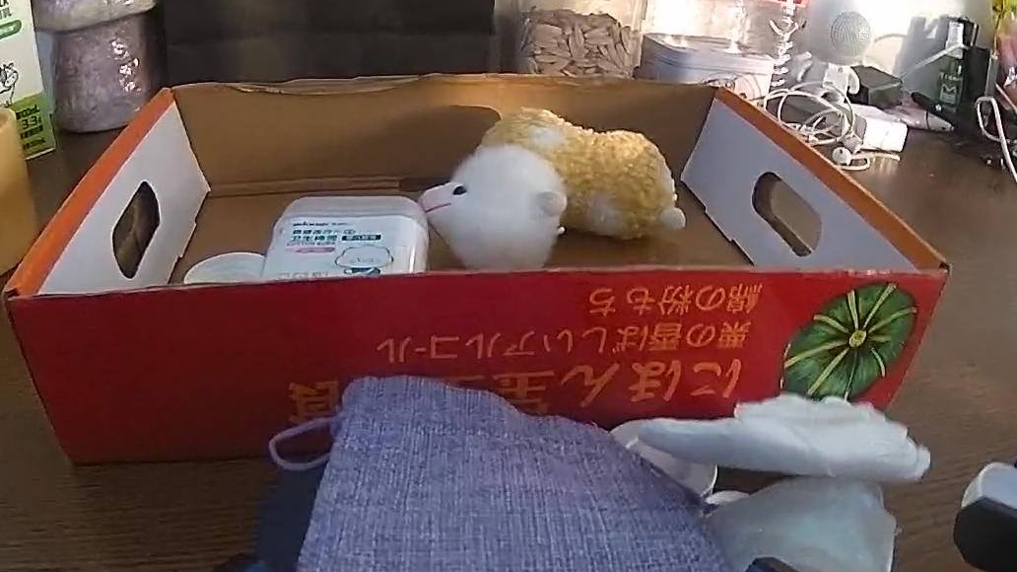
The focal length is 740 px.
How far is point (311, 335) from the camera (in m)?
0.21
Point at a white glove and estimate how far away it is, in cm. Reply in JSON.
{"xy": [789, 442], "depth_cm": 17.2}
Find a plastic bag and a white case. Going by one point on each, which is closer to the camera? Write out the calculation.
Plastic bag: at (809, 536), depth ~ 15.8 cm
White case: at (346, 240), depth ~ 27.4 cm
Depths: 15.8 < 27.4
Closer: plastic bag
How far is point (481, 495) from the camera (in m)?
0.17
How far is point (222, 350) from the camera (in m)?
0.21
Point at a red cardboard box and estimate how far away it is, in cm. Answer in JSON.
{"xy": [474, 338], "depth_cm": 22.2}
